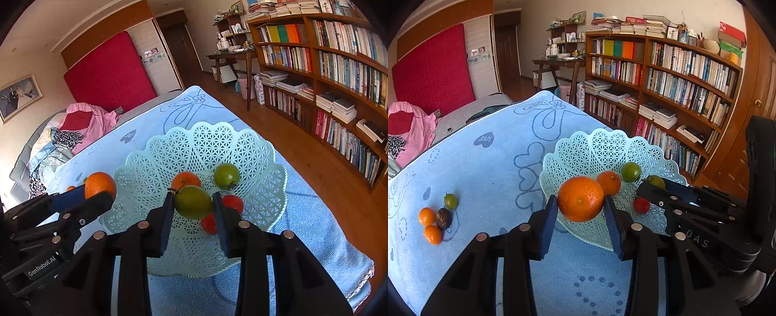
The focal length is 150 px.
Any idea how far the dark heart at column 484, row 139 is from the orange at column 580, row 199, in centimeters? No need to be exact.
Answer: ~36 cm
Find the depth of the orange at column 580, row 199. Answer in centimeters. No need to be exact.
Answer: ~11 cm
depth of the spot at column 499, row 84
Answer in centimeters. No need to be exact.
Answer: ~268 cm
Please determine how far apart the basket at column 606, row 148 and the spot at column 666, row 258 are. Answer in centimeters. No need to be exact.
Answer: ~23 cm
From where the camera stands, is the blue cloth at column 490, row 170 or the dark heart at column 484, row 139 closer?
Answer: The blue cloth
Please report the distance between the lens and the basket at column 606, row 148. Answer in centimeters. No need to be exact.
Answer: ~28 cm
